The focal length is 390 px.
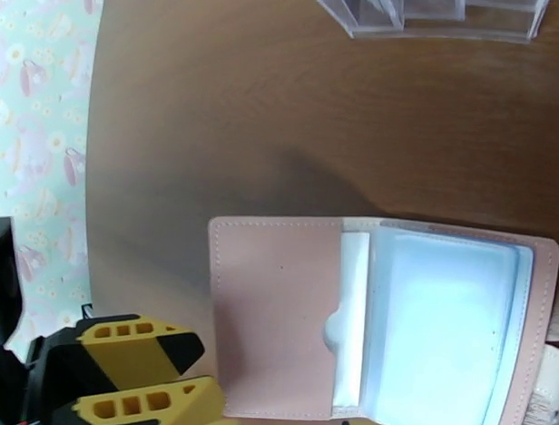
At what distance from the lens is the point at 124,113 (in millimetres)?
392

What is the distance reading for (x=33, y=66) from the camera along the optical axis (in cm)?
49.0

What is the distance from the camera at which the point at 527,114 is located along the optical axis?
118 millimetres

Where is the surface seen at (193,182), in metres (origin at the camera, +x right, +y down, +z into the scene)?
(-0.066, -0.023, 0.287)

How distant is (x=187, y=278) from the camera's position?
12.04 inches

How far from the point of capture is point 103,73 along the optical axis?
456 millimetres

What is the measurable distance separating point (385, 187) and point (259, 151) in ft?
0.290

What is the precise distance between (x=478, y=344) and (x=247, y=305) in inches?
4.05

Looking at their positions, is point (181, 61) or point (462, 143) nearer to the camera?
point (462, 143)

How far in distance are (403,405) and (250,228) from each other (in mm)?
113

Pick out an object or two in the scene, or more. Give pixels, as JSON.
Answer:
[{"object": "clear slotted rack", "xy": [439, 10]}]

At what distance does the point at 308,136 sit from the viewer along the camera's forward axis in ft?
0.655

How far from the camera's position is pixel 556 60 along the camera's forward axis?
105 mm

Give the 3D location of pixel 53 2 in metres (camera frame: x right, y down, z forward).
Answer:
(-0.398, -0.366, 0.482)

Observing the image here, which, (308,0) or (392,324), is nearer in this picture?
(392,324)

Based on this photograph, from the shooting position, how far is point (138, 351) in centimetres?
17.2

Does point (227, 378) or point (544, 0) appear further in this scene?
point (227, 378)

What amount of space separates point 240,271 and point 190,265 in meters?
0.145
